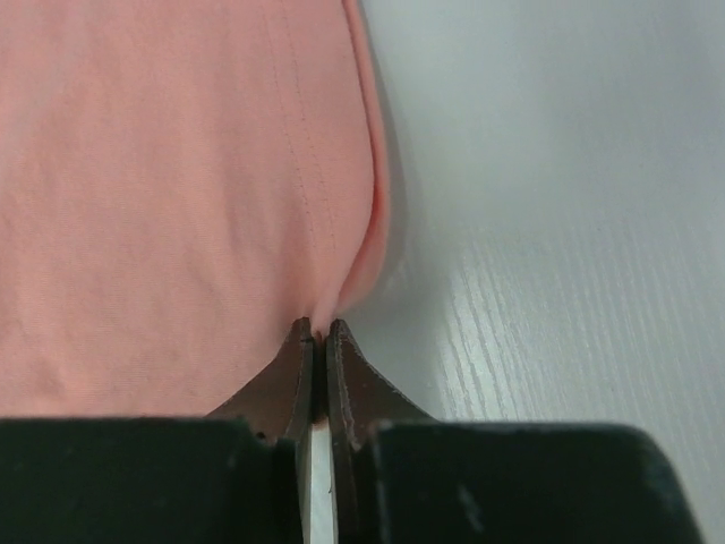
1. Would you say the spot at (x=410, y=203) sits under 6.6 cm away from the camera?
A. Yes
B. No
B
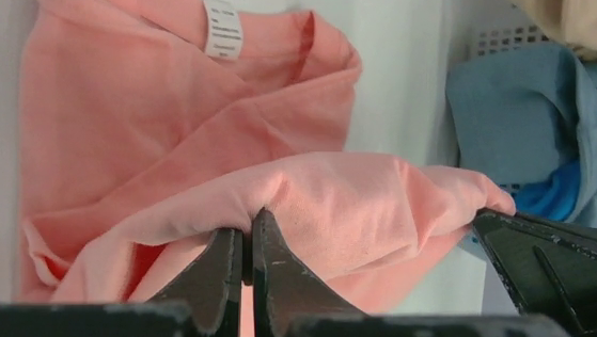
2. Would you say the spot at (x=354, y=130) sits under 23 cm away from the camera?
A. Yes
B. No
B
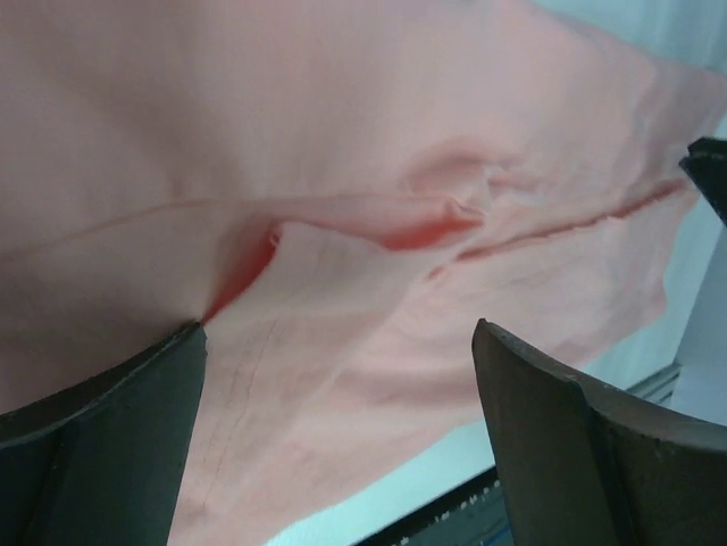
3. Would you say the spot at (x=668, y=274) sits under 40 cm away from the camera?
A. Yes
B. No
B
